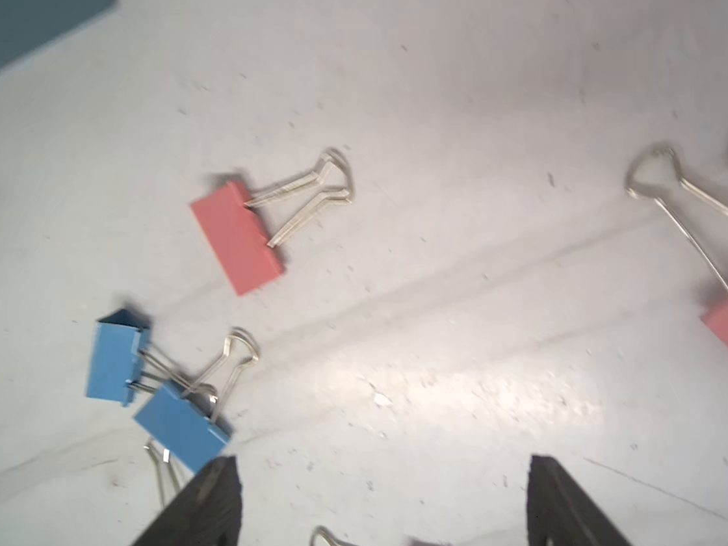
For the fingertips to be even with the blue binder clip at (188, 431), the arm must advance 11.3 centimeters.
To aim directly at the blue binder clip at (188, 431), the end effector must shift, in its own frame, down.
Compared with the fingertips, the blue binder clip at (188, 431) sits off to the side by 11.3 centimeters to the left.
